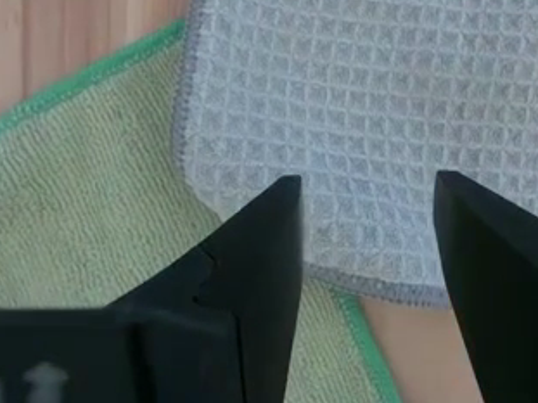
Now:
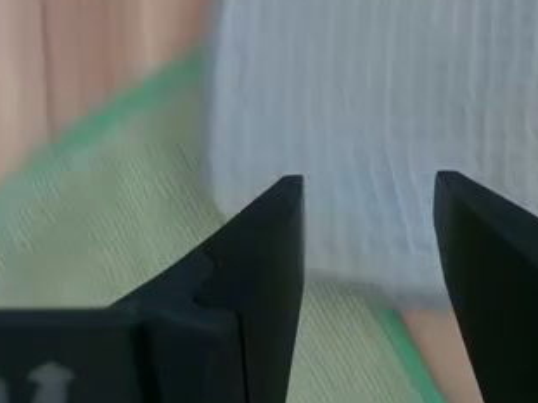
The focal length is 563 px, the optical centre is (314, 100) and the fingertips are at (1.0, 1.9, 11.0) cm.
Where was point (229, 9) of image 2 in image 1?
out of view
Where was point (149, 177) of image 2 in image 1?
[118, 143]
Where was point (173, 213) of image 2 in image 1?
[141, 182]
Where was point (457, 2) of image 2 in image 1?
out of view
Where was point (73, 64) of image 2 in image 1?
[52, 25]
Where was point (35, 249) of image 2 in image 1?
out of view
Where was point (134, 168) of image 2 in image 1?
[104, 135]
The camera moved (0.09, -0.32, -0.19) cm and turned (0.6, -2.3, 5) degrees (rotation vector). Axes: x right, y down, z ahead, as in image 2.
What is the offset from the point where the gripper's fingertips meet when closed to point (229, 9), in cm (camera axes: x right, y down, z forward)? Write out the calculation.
Same point in image 1: out of view, so can't triangulate
Estimated depth ≈ 18.4 cm
Right of the camera = (x - centre x) · depth / focal length = (229 - 314) · 18.4 / 563 = -2.8 cm
Down from the camera = (y - centre y) · depth / focal length = (9 - 100) · 18.4 / 563 = -3.0 cm
From the fingertips = (right, down, depth) - fingertips = (-2.8, -3.0, 18.4) - (1.0, 1.9, 11.0) = (-3.8, -4.9, 7.4) cm
Between the fingers? no
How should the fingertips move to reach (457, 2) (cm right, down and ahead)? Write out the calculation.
Same point in image 1: out of view, so can't triangulate
Estimated depth ≈ 18.5 cm
Right of the camera = (x - centre x) · depth / focal length = (457 - 314) · 18.5 / 563 = 4.7 cm
Down from the camera = (y - centre y) · depth / focal length = (2 - 100) · 18.5 / 563 = -3.2 cm
From the fingertips = (right, down, depth) - fingertips = (4.7, -3.2, 18.5) - (1.0, 1.9, 11.0) = (3.7, -5.1, 7.5) cm
Between the fingers? no
